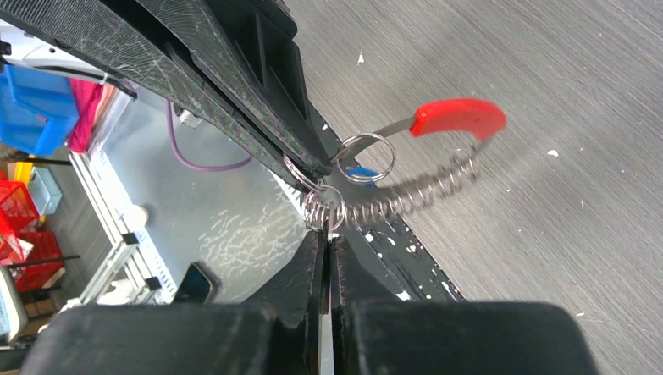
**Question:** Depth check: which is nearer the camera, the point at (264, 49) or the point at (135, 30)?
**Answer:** The point at (135, 30)

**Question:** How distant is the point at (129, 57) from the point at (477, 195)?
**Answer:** Roughly 41.6 cm

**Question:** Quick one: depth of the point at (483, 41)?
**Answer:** Roughly 44.8 cm

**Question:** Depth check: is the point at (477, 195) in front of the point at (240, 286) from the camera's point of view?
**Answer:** Yes

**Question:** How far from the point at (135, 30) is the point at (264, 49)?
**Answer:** Roughly 5.5 cm

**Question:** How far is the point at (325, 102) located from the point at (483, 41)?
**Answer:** Roughly 22.9 cm

